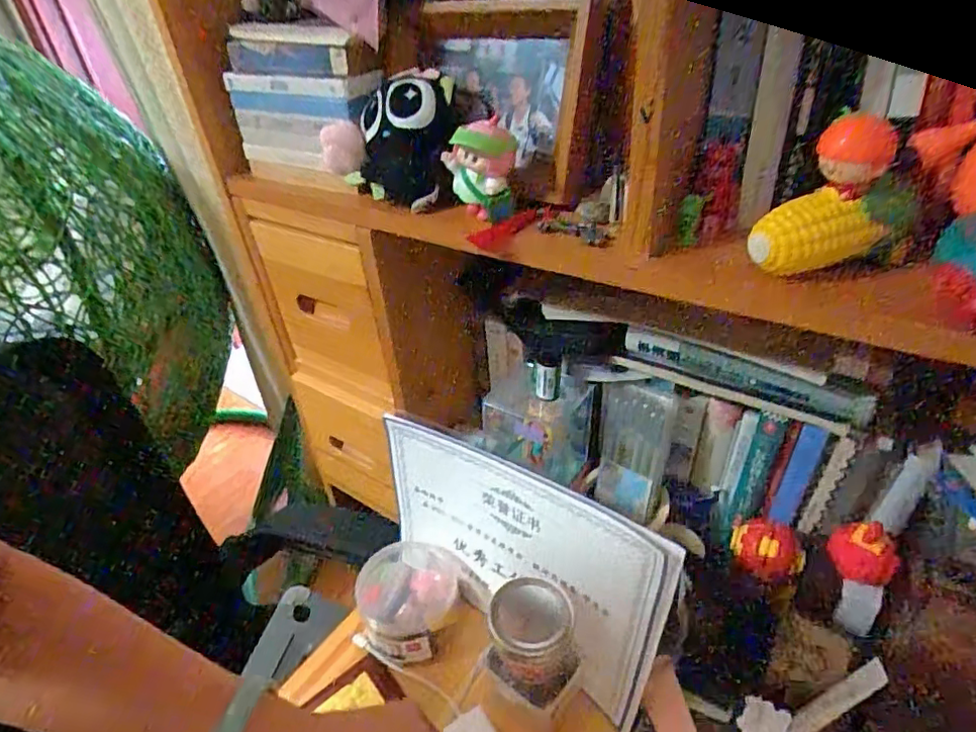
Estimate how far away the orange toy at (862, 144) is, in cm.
31.1
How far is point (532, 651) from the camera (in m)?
0.461
